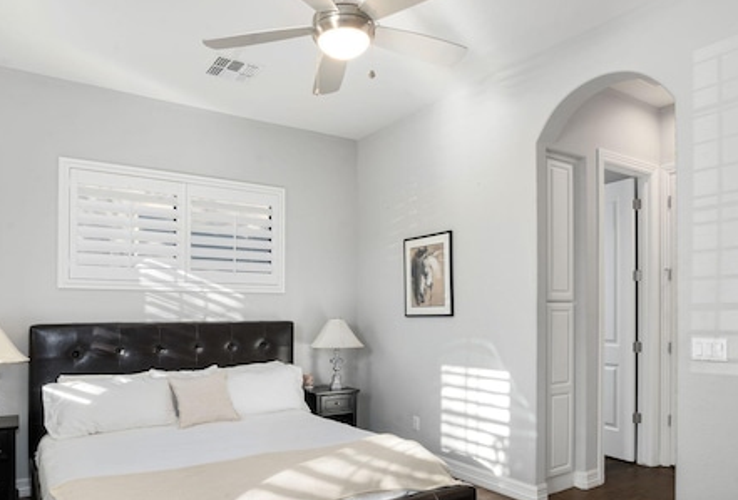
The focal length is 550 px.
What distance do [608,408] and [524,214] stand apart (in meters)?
2.23

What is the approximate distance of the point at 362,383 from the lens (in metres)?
5.29

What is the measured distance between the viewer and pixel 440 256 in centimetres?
451

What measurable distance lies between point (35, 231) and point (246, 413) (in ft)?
6.63

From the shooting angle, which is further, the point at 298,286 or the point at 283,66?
the point at 298,286

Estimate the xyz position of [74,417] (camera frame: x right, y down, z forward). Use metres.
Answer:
(-1.86, 1.06, 3.32)

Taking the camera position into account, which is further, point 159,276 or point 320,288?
point 320,288

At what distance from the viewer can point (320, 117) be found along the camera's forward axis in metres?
5.00

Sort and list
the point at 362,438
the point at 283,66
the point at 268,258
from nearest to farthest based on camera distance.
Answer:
the point at 362,438, the point at 283,66, the point at 268,258

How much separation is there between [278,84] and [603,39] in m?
2.22

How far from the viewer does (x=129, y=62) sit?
3841 millimetres

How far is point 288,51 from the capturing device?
12.2 ft

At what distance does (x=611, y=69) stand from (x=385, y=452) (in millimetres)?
2605

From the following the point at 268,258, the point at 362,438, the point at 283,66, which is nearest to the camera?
the point at 362,438

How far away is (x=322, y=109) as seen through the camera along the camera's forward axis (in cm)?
481

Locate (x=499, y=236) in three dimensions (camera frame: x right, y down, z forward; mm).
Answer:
(938, -88, 4071)

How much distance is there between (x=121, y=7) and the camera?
3.17 m

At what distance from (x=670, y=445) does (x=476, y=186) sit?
277cm

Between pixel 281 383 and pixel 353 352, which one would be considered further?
pixel 353 352

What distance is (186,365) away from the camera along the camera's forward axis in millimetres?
4257

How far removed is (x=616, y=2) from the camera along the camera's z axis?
3274 millimetres

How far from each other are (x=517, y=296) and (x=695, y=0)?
76.3 inches

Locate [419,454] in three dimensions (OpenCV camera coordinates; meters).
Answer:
(0.28, 1.14, 3.01)
